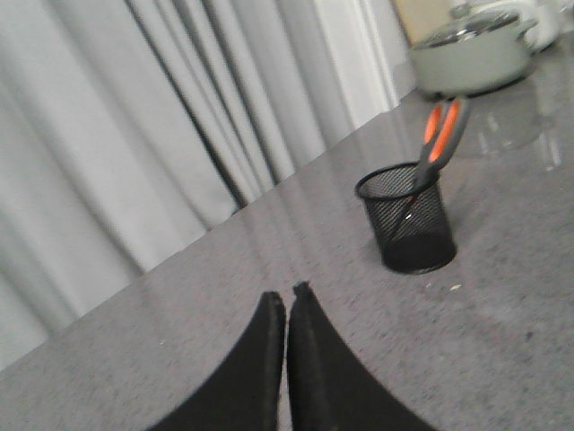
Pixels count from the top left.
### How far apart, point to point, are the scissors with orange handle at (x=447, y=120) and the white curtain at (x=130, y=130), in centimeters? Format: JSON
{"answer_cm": 45.5}

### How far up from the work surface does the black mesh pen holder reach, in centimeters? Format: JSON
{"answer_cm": 9.1}

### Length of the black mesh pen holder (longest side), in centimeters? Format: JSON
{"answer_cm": 12.0}

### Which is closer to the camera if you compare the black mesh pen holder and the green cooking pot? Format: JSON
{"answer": "black mesh pen holder"}

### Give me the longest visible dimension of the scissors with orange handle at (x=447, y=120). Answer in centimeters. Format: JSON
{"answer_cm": 9.1}

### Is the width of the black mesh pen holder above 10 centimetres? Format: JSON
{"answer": false}

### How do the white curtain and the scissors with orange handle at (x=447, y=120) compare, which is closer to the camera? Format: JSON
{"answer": "scissors with orange handle"}

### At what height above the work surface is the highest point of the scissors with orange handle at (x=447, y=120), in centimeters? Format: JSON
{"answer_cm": 14.7}

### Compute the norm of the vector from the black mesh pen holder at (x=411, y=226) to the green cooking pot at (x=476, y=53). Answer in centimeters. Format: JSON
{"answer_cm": 65.6}

